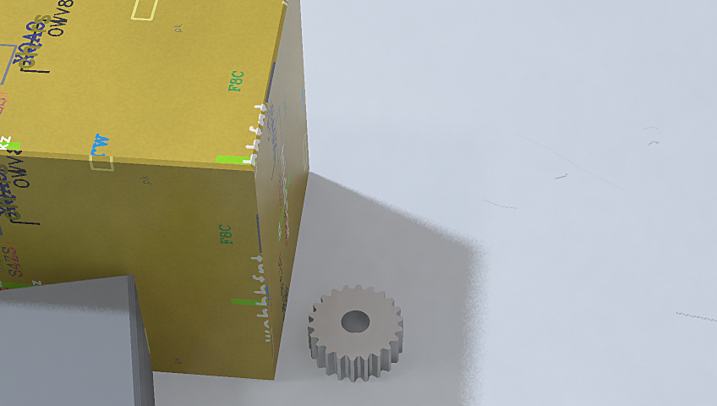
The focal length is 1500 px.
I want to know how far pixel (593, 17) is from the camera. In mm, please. About 443 millimetres.
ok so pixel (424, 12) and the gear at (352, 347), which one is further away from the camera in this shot Looks like pixel (424, 12).
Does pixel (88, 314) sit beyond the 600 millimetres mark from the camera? no
